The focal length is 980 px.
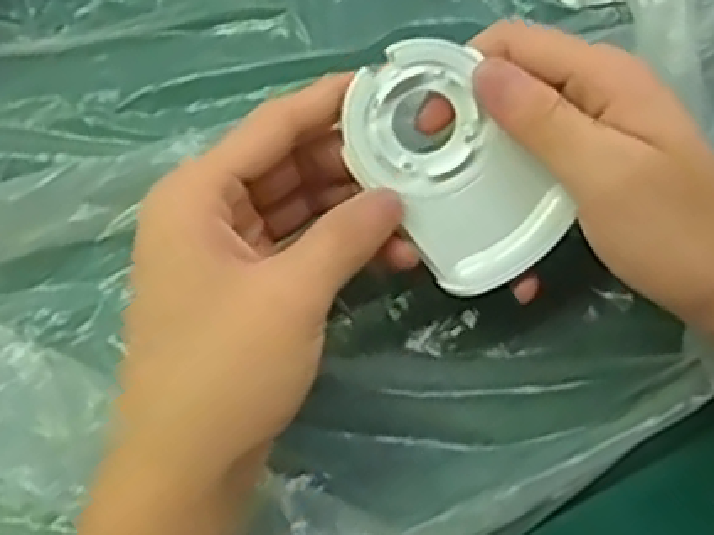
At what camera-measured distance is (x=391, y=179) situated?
0.319 m

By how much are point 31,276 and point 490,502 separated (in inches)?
7.35

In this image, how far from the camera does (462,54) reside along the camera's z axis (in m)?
0.311

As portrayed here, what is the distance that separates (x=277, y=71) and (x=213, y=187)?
11.5cm

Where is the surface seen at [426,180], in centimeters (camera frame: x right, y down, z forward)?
(2.3, -2.9, 32.2)

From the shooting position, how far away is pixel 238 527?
329 mm

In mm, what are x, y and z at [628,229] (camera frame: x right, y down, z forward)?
(83, -12, 296)

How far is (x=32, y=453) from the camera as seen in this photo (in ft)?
1.113

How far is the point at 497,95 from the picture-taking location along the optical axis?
305mm

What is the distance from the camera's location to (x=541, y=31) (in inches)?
12.28

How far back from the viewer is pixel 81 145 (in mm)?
392

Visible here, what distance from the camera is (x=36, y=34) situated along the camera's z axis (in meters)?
0.411

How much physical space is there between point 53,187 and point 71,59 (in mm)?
79

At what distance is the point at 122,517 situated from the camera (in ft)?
0.904

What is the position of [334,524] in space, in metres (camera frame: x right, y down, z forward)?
(-0.007, 0.083, 0.330)
